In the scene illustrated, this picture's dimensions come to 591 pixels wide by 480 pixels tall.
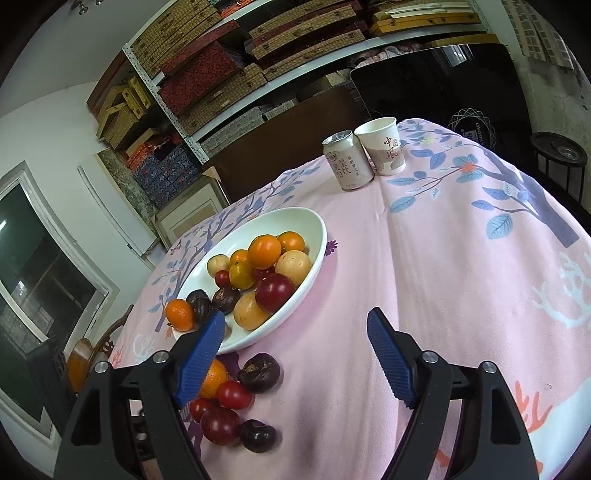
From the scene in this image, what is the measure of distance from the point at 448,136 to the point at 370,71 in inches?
26.95

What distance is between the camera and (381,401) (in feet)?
0.415

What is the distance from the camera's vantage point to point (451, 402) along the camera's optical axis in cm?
9.8

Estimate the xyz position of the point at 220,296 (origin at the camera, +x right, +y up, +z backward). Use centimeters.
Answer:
(-9.9, -5.7, -27.9)

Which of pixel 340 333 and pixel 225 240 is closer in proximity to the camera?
pixel 340 333

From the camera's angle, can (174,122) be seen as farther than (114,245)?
No

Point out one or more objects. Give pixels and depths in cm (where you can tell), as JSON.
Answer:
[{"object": "white plate", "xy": [317, 236]}, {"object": "drink can", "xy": [347, 161], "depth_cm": 32.9}, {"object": "paper cup", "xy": [384, 151], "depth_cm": 30.5}]

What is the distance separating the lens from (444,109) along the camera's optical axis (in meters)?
0.729

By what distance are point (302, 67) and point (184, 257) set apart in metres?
0.977

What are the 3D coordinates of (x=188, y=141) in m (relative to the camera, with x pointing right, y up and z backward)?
(-0.619, 0.631, -1.088)

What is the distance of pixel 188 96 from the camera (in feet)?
2.738

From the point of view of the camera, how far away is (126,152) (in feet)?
3.910

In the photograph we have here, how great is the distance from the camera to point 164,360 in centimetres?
6.7

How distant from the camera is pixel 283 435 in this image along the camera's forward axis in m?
0.140

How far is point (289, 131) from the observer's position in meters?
1.008

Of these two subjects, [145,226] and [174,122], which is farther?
[145,226]

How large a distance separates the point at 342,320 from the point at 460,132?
1.125m

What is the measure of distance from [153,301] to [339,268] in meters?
0.460
